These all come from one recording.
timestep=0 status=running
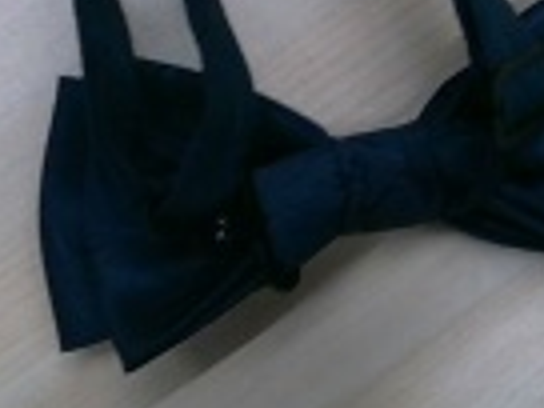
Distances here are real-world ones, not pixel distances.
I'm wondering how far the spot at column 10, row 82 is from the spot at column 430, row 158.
Estimated: 0.079 m.
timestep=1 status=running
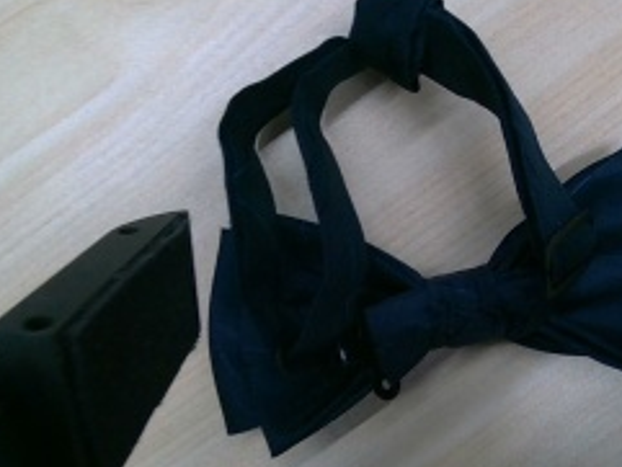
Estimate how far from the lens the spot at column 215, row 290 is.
It's 0.139 m away.
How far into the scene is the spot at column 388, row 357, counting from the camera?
The camera is 0.118 m from the spot at column 388, row 357.
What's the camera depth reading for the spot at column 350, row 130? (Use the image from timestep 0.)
Around 0.159 m.
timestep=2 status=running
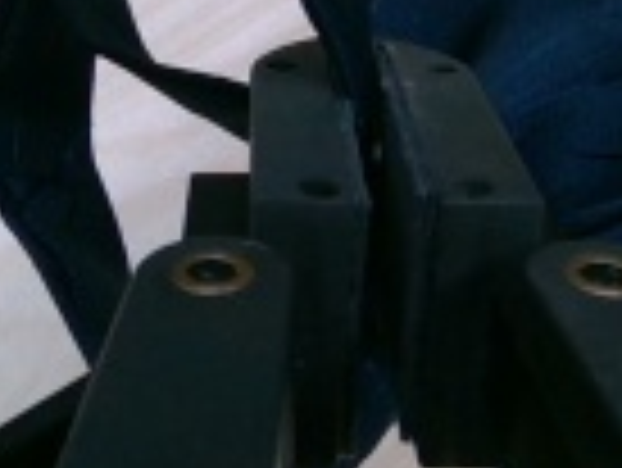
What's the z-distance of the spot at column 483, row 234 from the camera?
0.083 m or so.
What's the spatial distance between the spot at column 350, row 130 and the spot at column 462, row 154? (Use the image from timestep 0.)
Around 0.024 m.
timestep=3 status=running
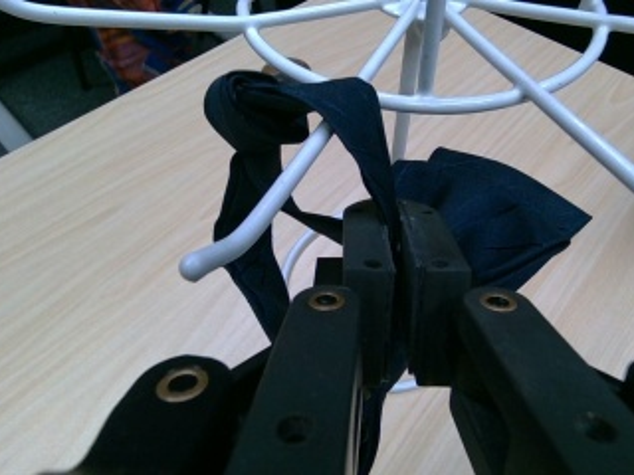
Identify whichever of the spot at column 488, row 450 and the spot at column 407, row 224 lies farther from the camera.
The spot at column 407, row 224, by depth.
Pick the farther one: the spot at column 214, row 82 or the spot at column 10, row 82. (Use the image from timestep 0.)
The spot at column 10, row 82 sits farther back.
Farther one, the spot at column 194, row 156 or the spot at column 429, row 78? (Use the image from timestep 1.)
I think the spot at column 194, row 156.
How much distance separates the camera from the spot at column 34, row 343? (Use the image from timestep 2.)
Roughly 0.224 m from the viewpoint.
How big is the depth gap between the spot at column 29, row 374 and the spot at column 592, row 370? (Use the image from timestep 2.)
Roughly 0.154 m farther from the camera.
